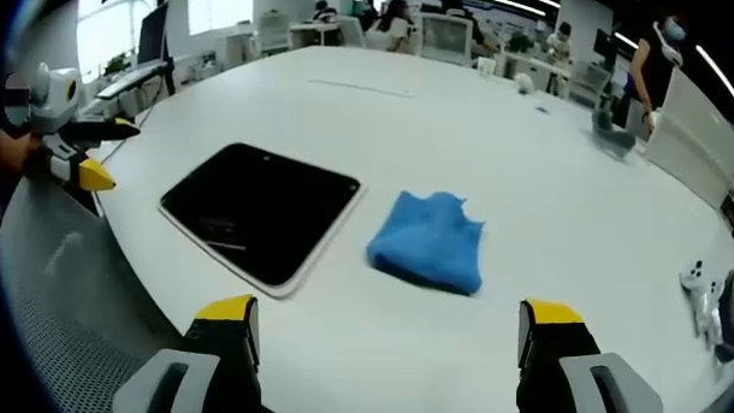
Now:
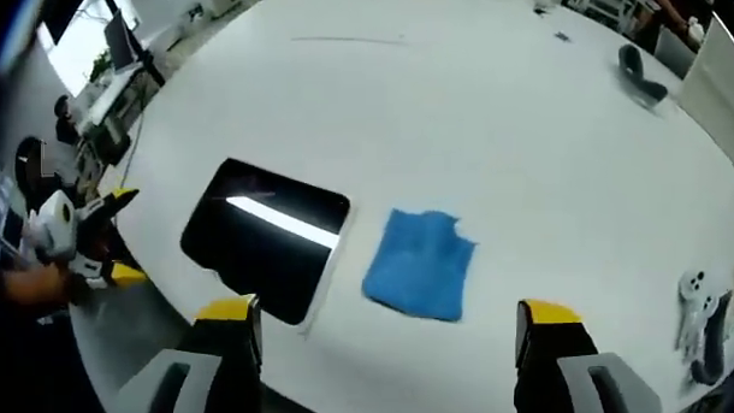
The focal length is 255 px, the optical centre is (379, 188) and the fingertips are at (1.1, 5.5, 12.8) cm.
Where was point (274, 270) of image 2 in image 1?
[268, 230]
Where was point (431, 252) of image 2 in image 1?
[442, 222]
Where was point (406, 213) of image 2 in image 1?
[413, 196]
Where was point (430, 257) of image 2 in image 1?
[441, 226]
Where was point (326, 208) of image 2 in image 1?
[335, 187]
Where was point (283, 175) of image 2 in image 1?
[293, 159]
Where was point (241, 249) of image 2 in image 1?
[233, 210]
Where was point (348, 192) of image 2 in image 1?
[359, 177]
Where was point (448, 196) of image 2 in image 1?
[452, 189]
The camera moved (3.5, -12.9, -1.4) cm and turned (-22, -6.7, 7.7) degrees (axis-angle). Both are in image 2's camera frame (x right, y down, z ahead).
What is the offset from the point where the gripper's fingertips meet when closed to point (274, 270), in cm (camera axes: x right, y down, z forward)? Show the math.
Match in image 1: (268, 230)
Lens distortion: small
Without the rotation = (268, 230) rotated by (22, 6.7, -7.7) degrees = (302, 143)
Shift in y = 143 − 270 = -127 px
Pixels from centre = 143 − 188 = -45 px
Depth = (focal length × move down − pixels from centre × move ahead) ÷ shift = (255 × (-12.9) − (-45) × (-1.4)) ÷ (-127) = (-3289.5 − 63) ÷ (-127) = -3352.5 ÷ (-127) = 26.4 cm
Right of the camera ≈ -12.0 cm
Down from the camera ≈ 9.4 cm
Offset = (right, down, depth) − fingertips = (-12.0, 9.4, 26.4) − (1.1, 5.5, 12.8) = (-13.1, 3.9, 13.6) cm
Would the fingertips close on that exact spot? no
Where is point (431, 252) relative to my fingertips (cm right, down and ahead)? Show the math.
Match in image 1: (442, 222)
Lens distortion: small
Without the rotation = (442, 222) rotated by (22, 6.7, -7.7) degrees = (475, 110)
Shift in y = 110 − 252 = -142 px
Pixels from centre = 110 − 188 = -78 px
Depth = (focal length × move down − pixels from centre × move ahead) ÷ shift = (255 × (-12.9) − (-78) × (-1.4)) ÷ (-142) = (-3289.5 − 109.2) ÷ (-142) = -3398.7 ÷ (-142) = 23.9 cm
Right of the camera ≈ 5.1 cm
Down from the camera ≈ 6.3 cm
Offset = (right, down, depth) − fingertips = (5.1, 6.3, 23.9) − (1.1, 5.5, 12.8) = (4.0, 0.8, 11.1) cm
Would the fingertips close on that exact spot? no
